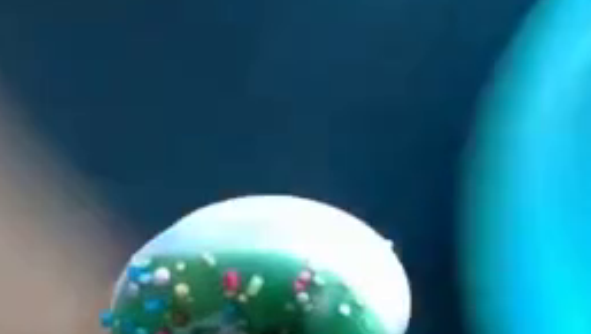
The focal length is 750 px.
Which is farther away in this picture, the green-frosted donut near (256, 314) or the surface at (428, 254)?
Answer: The surface at (428, 254)
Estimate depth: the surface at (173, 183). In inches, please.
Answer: 7.8 in
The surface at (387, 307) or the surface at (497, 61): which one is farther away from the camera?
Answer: The surface at (497, 61)
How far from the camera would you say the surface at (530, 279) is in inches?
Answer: 8.3 in
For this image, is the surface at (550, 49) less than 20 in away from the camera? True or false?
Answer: True
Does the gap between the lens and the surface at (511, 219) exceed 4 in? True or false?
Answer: True
